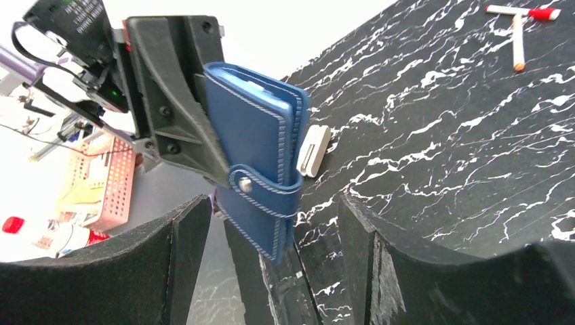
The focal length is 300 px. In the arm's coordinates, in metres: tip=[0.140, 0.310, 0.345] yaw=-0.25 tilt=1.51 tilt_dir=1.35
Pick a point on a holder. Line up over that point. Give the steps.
Holder: pixel (254, 159)
Where the gripper would land: (275, 202)
Offset right in the picture ≈ -0.006 m
Offset up in the picture ≈ 0.021 m
Picture right, in the arm's axes = (cos(yaw), sin(yaw)) = (cos(-0.25), sin(-0.25)) = (0.969, -0.247)
Picture up, in the arm's axes = (-sin(yaw), cos(yaw)) = (0.247, 0.969)
Move = offset right × picture right + offset up × picture up = -0.006 × (0.969, -0.247) + 0.021 × (0.247, 0.969) = (-0.001, 0.022) m
Target = tip + move = (0.140, 0.310) + (-0.001, 0.022) = (0.139, 0.332) m
Distance to move = √((-0.001)² + 0.022²) = 0.022 m
Lined up before moving (within 0.02 m)? 0.022 ≥ 0.02, so no
